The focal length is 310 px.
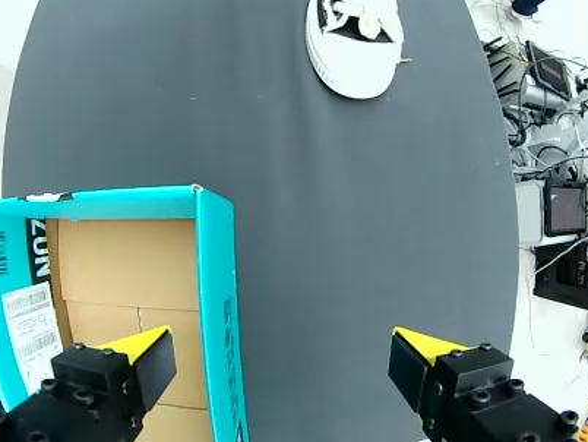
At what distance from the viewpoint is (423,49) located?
32.3cm

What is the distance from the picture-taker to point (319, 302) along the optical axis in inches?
12.45

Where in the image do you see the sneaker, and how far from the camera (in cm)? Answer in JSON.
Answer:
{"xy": [357, 3], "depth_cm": 24.3}

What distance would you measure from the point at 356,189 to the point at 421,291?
138 millimetres

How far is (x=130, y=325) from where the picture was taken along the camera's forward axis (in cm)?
29.9

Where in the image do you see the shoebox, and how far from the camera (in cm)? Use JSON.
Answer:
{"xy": [161, 283], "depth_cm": 30.1}

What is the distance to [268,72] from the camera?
312 millimetres

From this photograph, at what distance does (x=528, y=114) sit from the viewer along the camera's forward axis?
0.972 m

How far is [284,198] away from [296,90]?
0.119 m

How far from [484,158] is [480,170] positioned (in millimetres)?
18

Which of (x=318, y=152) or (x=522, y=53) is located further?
(x=522, y=53)

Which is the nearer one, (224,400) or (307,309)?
(224,400)

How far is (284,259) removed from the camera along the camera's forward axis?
31.4 centimetres

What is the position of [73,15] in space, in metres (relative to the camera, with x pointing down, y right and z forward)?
(-0.312, -0.326, 0.296)

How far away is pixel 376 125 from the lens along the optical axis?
1.047ft

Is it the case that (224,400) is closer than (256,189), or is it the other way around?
(224,400)

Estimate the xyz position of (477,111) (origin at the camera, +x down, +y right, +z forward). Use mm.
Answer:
(-139, 235, 327)

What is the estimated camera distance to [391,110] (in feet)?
1.050

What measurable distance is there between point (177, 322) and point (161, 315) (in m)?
0.020
